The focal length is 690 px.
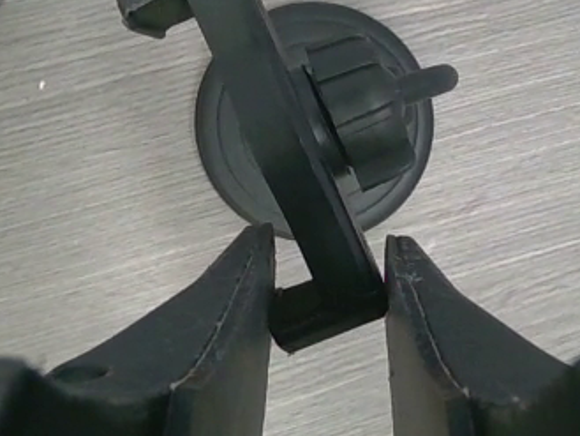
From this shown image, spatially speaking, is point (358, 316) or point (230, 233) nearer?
point (358, 316)

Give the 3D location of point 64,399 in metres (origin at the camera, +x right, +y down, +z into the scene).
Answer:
(-0.014, 0.011, 0.044)

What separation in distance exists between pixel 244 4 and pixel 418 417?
80 mm

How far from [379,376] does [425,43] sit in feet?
0.54

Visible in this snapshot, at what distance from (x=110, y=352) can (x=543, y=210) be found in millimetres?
298

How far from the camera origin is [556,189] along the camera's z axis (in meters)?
0.34

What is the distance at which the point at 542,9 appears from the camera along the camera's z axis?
33.2cm

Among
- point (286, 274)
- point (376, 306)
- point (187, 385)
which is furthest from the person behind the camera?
point (286, 274)

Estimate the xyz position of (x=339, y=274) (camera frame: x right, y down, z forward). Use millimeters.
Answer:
(9, 10, 128)

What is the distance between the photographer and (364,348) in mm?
343

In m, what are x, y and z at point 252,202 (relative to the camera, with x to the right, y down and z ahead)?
(-0.017, -0.008, 0.324)

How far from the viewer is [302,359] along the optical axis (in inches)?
13.41

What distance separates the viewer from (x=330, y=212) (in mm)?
127

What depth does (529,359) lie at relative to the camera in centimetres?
7.9

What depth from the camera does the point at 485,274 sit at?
344 mm

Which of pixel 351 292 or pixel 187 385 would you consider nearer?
pixel 187 385

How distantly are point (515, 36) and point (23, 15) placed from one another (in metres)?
0.23

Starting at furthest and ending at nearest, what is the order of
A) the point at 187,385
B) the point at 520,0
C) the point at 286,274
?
the point at 520,0 → the point at 286,274 → the point at 187,385

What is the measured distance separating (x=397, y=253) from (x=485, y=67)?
0.23 metres

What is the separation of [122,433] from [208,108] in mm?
277

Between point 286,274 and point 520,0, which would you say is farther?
point 520,0

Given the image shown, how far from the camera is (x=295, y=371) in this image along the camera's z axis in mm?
341

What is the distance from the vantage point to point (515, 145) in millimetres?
338
